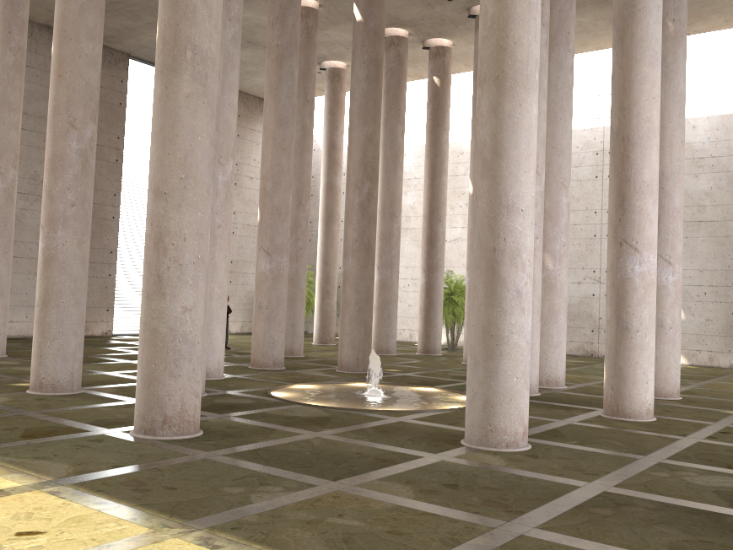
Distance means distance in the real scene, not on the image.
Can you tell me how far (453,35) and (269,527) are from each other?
2121cm

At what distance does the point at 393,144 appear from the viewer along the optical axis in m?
23.9

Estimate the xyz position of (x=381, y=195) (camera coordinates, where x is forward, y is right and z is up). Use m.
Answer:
(23.95, 0.49, 2.56)

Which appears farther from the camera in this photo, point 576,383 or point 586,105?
point 586,105

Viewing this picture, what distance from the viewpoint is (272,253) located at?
1791 centimetres

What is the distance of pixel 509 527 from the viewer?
19.8 ft

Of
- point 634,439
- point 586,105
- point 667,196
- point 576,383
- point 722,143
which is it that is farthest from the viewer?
point 586,105

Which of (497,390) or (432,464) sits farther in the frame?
(497,390)

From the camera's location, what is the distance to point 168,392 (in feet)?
29.9

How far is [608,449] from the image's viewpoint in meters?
9.52

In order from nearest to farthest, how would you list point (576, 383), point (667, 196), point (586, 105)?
point (667, 196)
point (576, 383)
point (586, 105)

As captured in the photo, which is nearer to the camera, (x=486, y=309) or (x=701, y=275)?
(x=486, y=309)

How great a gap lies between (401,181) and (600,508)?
18132 mm

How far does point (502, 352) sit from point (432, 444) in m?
1.46

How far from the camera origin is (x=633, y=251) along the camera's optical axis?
476 inches

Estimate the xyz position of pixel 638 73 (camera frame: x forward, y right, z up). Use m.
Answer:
(12.18, 4.50, 3.32)

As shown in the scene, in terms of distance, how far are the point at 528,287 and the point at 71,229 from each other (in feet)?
25.2

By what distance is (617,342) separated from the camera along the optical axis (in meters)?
12.2

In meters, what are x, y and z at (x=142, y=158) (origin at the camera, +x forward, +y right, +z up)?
(28.84, -8.59, 4.49)

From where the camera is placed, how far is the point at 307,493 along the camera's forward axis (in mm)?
6879

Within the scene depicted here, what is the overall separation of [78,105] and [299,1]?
7.68 m

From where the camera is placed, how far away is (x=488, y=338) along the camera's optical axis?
30.3ft

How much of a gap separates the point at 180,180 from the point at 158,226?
0.63 meters
